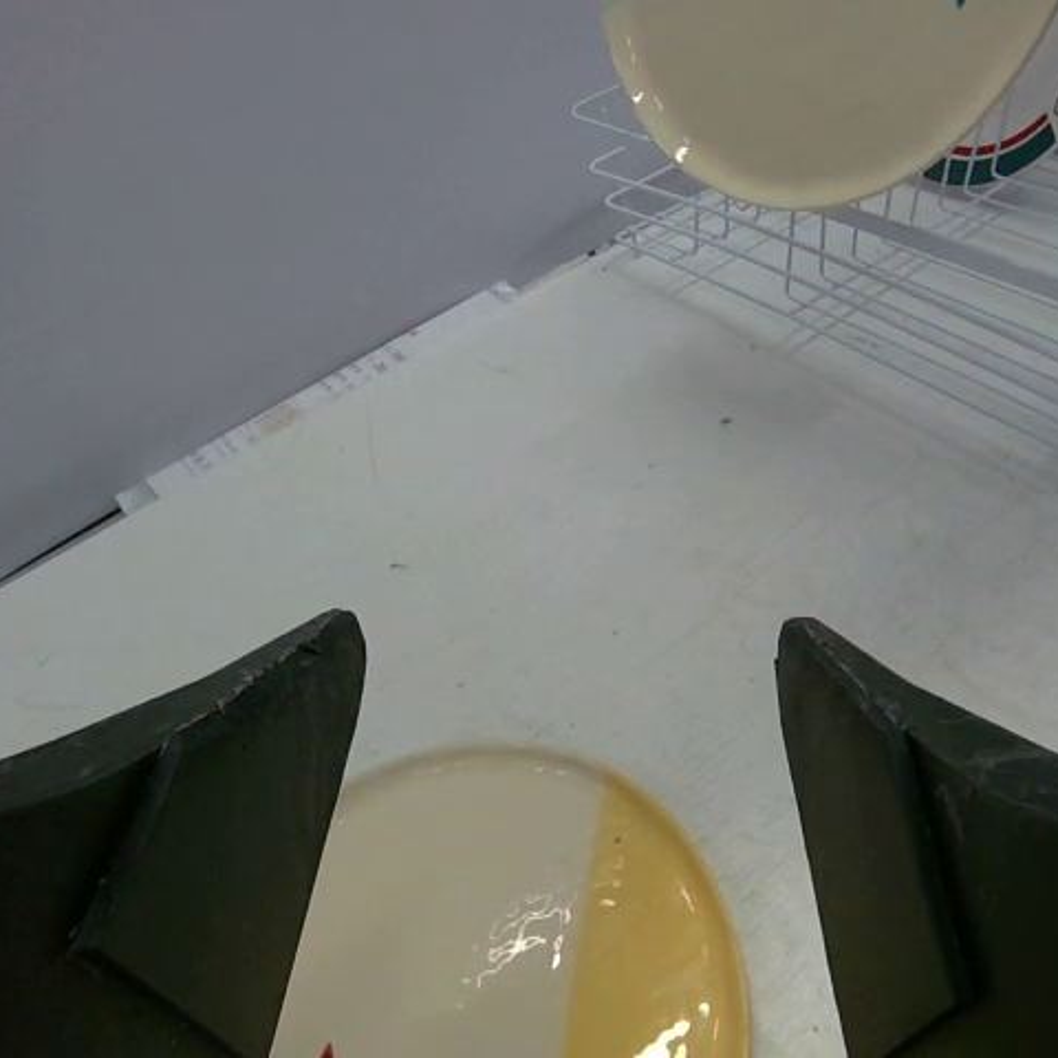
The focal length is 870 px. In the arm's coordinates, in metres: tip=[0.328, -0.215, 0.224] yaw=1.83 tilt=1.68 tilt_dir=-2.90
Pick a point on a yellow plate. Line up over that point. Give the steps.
Yellow plate: at (512, 904)
Where the gripper would land: (670, 1019)
Gap right in the picture ≈ -0.060 m
Gap up in the picture ≈ 0.045 m
Picture right, in the arm's axes = (cos(yaw), sin(yaw)) = (cos(1.83), sin(1.83)) = (-0.256, 0.967)
Picture up, in the arm's axes = (-sin(yaw), cos(yaw)) = (-0.967, -0.256)
Move = gap right × picture right + gap up × picture up = -0.060 × (-0.256, 0.967) + 0.045 × (-0.967, -0.256) = (-0.028, -0.070) m
Goal = tip + move = (0.328, -0.215) + (-0.028, -0.070) = (0.300, -0.285) m
Length of the move = √((-0.028)² + (-0.070)²) = 0.075 m
Lined up to begin with (within 0.02 m)? 0.075 ≥ 0.02, so no
